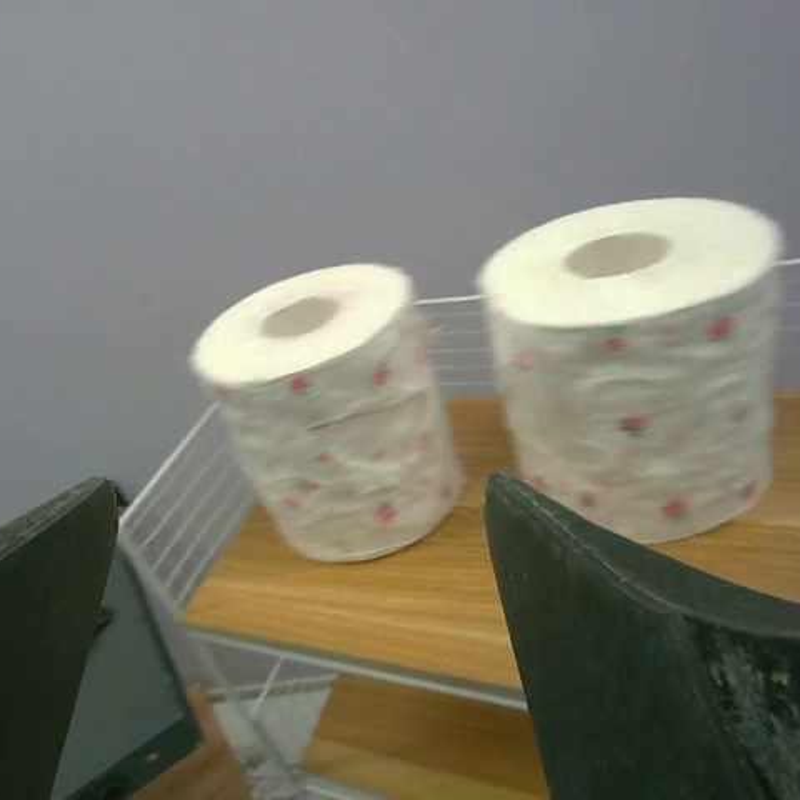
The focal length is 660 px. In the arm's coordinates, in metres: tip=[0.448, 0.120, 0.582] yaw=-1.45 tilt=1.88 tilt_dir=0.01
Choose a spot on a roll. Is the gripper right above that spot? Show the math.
Roll: at (632, 312)
Going straight down, the gripper lands at: (346, 592)
Error right in the image ≈ 0.108 m
Error up in the image ≈ 0.092 m
Image right, in the arm's axes = (cos(yaw), sin(yaw)) = (cos(-1.45), sin(-1.45)) = (0.121, -0.993)
Image up, in the arm's axes = (-sin(yaw), cos(yaw)) = (0.993, 0.121)
Move = error right × image right + error up × image up = 0.108 × (0.121, -0.993) + 0.092 × (0.993, 0.121) = (0.104, -0.096) m
Target = tip + move = (0.448, 0.120) + (0.104, -0.096) = (0.552, 0.024) m
Length of the move = √(0.104² + (-0.096)²) = 0.142 m
Lined up (within 0.02 m)? 0.142 ≥ 0.02, so no
